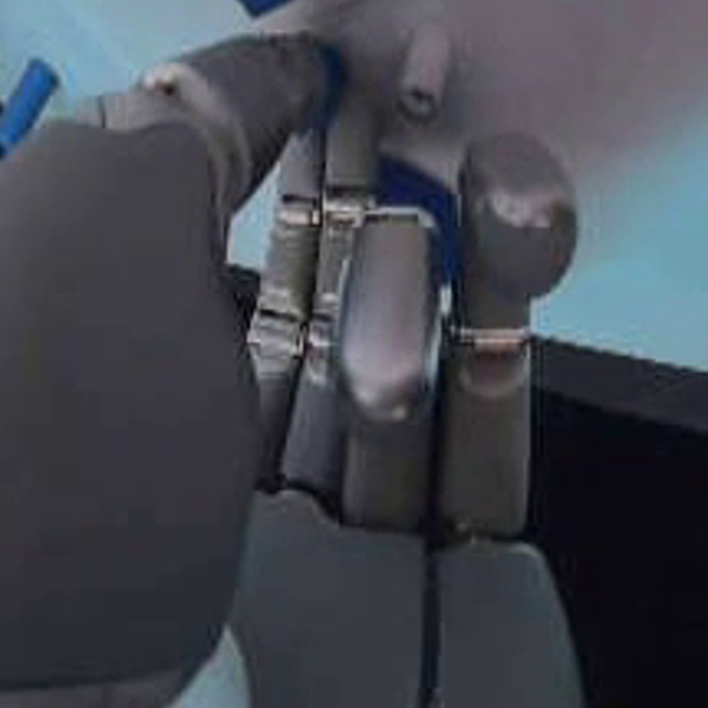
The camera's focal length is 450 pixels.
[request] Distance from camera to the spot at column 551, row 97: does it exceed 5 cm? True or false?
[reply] true
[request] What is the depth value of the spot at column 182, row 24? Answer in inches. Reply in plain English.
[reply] The distance from the camera to the spot at column 182, row 24 is 4.2 in.
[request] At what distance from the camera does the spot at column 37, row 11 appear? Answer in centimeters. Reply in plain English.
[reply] Measured from the camera, the spot at column 37, row 11 is 12.2 cm away.
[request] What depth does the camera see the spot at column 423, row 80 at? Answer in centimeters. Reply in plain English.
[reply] The camera sees the spot at column 423, row 80 at a depth of 8.6 cm.
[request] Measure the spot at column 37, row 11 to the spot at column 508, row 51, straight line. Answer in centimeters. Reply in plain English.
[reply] The direct distance between the spot at column 37, row 11 and the spot at column 508, row 51 works out to 17.2 cm.
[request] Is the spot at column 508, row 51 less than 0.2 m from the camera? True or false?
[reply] true
